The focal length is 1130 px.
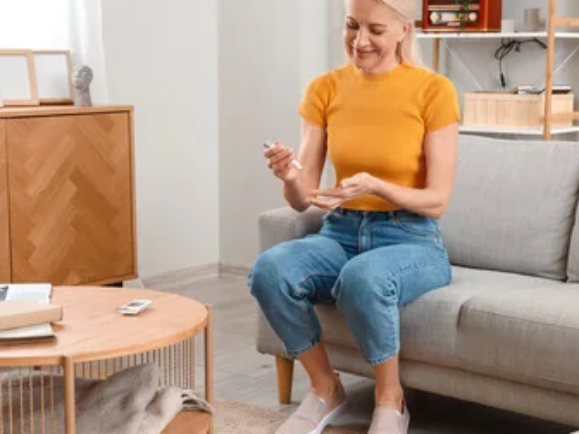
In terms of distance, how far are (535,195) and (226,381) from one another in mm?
1110

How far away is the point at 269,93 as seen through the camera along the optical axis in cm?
499

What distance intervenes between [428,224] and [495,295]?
0.28 m

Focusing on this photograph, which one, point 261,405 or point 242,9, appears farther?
point 242,9

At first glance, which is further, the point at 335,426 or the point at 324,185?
the point at 324,185

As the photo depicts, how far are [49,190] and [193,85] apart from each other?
1.26 metres

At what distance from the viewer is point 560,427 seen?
3.01 metres

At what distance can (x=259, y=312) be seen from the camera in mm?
3219

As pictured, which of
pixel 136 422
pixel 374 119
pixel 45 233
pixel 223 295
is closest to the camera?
pixel 136 422

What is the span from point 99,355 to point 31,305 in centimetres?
26

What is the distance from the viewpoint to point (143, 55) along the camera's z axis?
4.78 meters

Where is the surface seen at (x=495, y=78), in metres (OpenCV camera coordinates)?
(0.91, -0.61, 4.92)

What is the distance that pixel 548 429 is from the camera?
3002 millimetres

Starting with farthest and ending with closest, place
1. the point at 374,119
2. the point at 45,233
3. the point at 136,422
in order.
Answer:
the point at 45,233, the point at 374,119, the point at 136,422

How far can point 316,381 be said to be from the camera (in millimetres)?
2958

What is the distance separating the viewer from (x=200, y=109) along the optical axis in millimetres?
5075

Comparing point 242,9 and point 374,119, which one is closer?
point 374,119

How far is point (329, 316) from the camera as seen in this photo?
3005mm

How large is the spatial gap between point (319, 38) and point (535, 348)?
8.77 ft

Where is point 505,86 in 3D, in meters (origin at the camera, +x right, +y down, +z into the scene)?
(0.95, -0.57, 4.90)

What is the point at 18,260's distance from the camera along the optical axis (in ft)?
12.7

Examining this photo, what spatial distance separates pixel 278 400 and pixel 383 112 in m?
0.92

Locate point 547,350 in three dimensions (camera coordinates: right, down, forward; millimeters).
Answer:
(598, 310, 2600)
